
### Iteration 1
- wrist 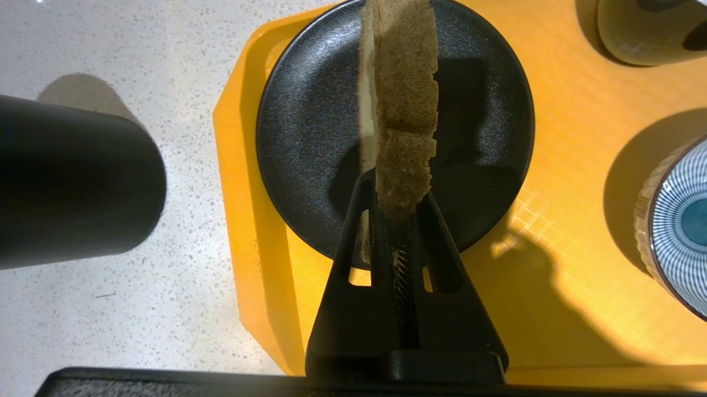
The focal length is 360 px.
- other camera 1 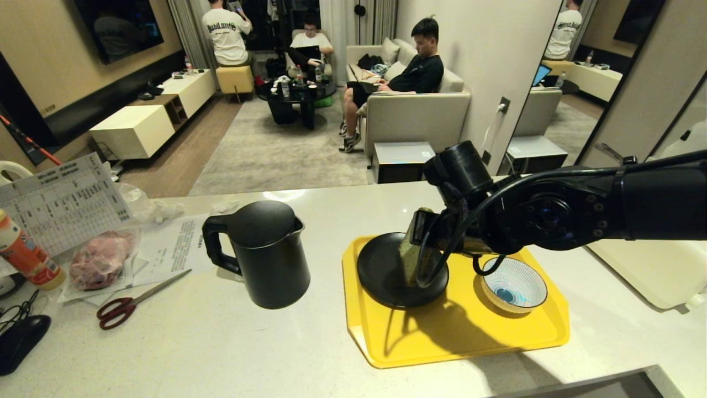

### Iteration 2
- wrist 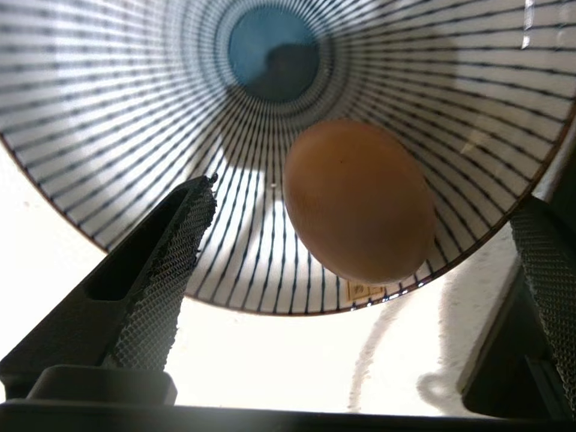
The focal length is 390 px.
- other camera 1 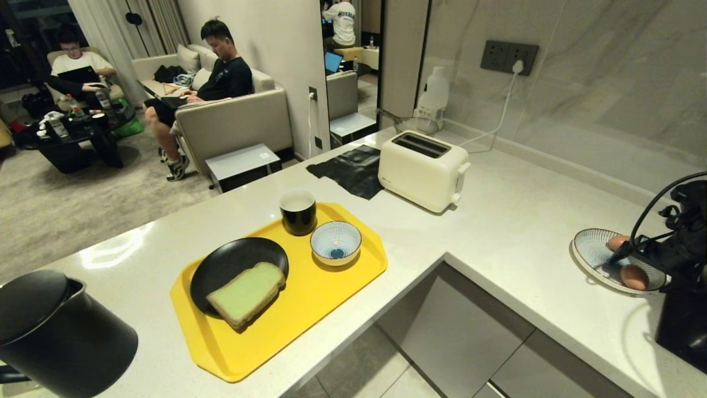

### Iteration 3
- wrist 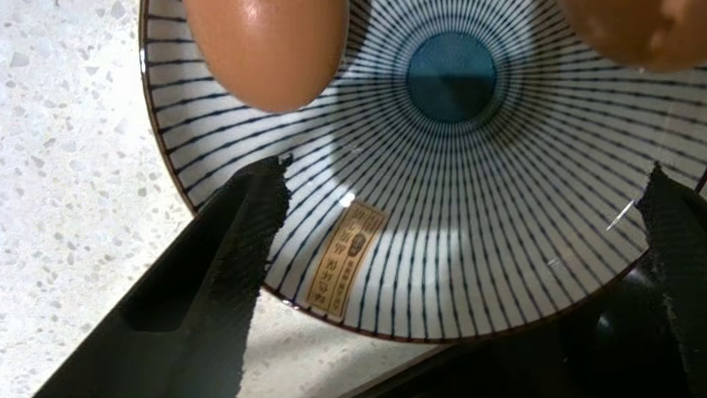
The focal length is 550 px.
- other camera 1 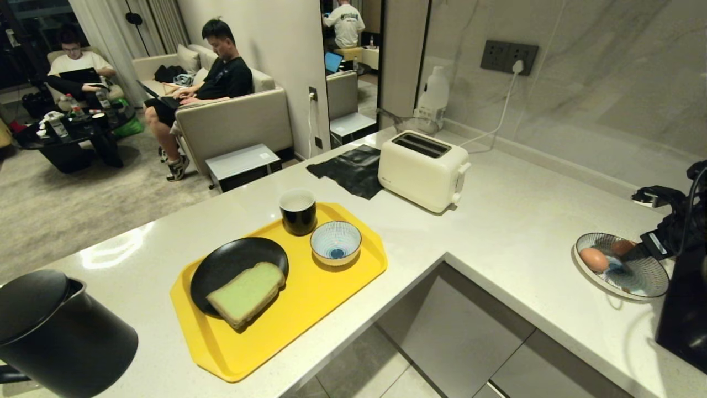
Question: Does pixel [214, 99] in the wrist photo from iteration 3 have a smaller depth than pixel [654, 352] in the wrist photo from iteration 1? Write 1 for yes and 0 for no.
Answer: 1

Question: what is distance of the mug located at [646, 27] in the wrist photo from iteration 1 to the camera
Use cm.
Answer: approximately 20.0 centimetres

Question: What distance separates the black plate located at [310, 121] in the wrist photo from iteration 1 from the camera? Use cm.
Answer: approximately 28.2 centimetres

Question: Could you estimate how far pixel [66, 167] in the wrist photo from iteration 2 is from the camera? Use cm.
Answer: approximately 13.8 centimetres

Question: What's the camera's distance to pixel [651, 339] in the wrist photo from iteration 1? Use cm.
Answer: approximately 24.5 centimetres

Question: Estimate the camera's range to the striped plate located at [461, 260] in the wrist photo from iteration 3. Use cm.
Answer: approximately 19.3 centimetres

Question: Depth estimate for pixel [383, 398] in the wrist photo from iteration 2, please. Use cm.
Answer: approximately 20.4 centimetres

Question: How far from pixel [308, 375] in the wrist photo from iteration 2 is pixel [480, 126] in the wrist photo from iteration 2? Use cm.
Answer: approximately 15.4 centimetres

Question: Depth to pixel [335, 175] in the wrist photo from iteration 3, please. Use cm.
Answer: approximately 18.5 centimetres

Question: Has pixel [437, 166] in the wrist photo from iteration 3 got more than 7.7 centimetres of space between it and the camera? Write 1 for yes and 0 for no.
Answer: 1

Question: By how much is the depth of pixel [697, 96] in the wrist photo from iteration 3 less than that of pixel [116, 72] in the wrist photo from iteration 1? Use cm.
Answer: 16.0 centimetres

